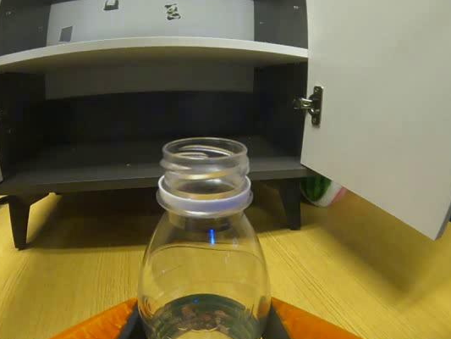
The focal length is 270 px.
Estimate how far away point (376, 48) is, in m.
0.207
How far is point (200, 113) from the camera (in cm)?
58.2
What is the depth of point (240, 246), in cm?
10.7
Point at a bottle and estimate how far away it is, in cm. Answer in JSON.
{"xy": [203, 282], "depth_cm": 10.1}
